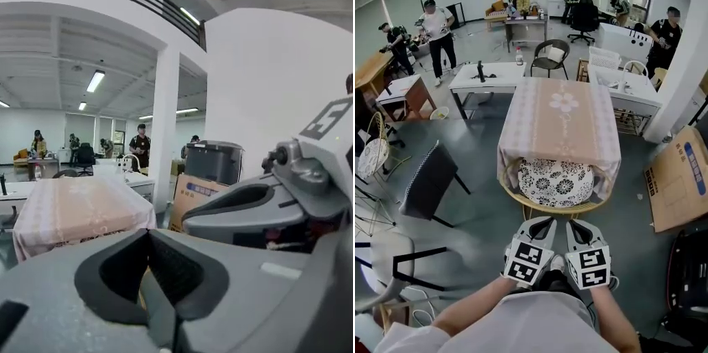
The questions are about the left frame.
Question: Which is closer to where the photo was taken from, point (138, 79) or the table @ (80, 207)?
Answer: table @ (80, 207)

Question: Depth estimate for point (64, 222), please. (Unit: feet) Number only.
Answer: 1.1

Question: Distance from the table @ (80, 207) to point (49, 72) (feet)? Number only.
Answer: 10.8

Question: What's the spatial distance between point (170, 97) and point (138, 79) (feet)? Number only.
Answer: 5.7

